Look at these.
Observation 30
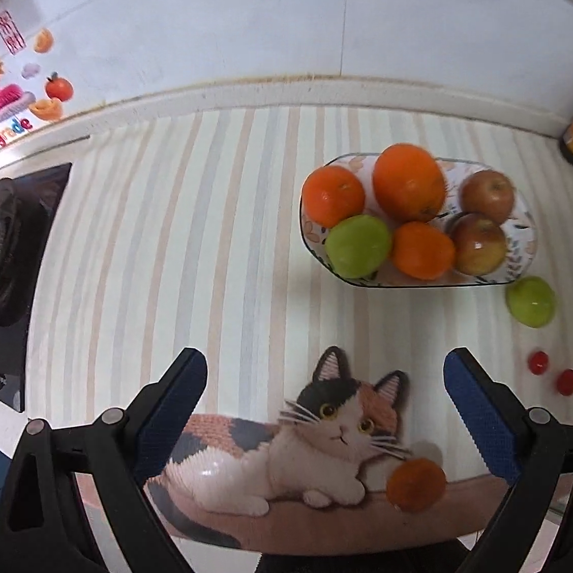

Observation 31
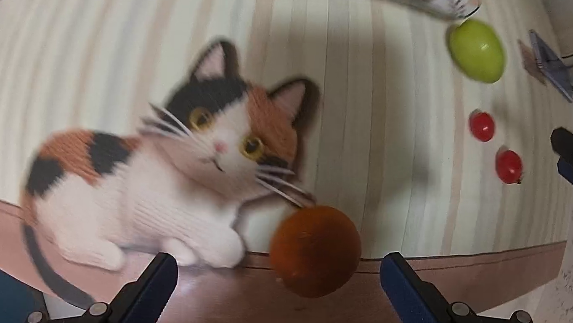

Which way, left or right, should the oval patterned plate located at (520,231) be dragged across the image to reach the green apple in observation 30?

Left

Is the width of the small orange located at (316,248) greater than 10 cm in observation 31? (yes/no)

No

